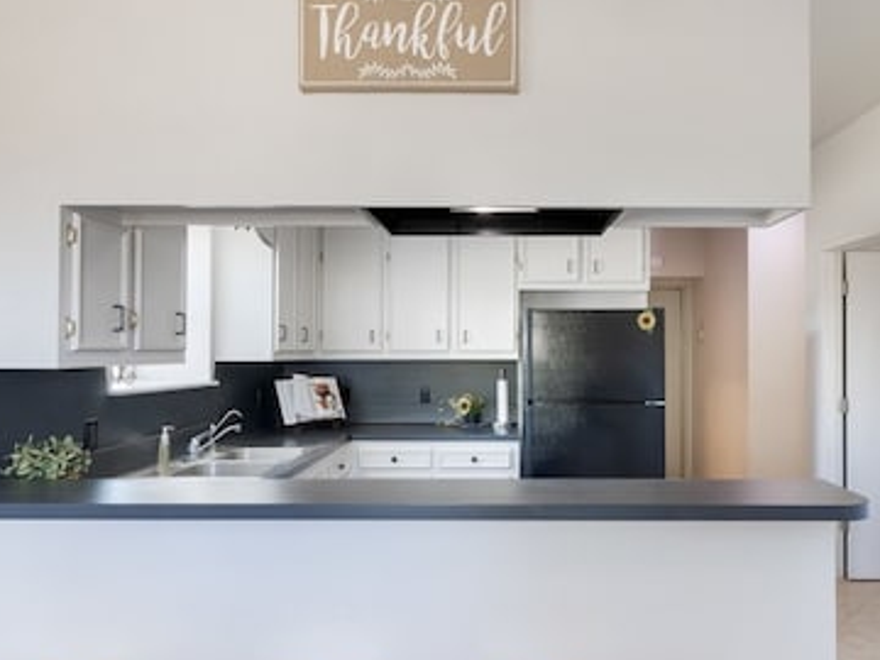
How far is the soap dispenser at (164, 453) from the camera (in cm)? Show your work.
Edge pixels: (165, 425), (163, 475)
Real size ≈ 19.7 cm
Size in pixels = √((165 − 163)² + (475 − 425)²) = 50 px
Focal length ≈ 630 px
Depth = focal length × real size ÷ size in pixels = 630 × 19.7 ÷ 50 = 248.2 cm
